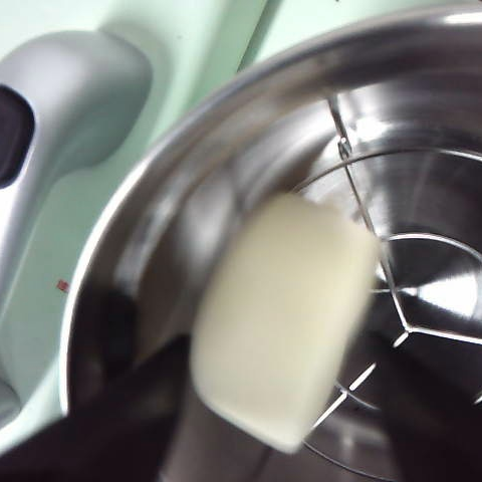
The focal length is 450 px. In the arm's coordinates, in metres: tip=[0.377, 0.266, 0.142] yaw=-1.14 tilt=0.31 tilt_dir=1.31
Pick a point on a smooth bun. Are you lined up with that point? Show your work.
Smooth bun: pixel (285, 315)
Spot straight below the gripper: (280, 348)
Gap right in the picture: about 0.005 m
Gap up in the picture: about 0.016 m
Picture right, in the arm's axes = (cos(yaw), sin(yaw)) = (cos(-1.14), sin(-1.14)) = (0.418, -0.909)
Picture up, in the arm's axes = (-sin(yaw), cos(yaw)) = (0.909, 0.418)
Move = gap right * picture right + gap up * picture up = 0.005 * (0.418, -0.909) + 0.016 * (0.909, 0.418) = (0.017, 0.002) m
Target = tip + move = (0.377, 0.266) + (0.017, 0.002) = (0.394, 0.268) m
Distance to move = sqrt(0.017^2 + 0.002^2) = 0.017 m
Lined up (within 0.02 m)? 0.017 < 0.02, so yes
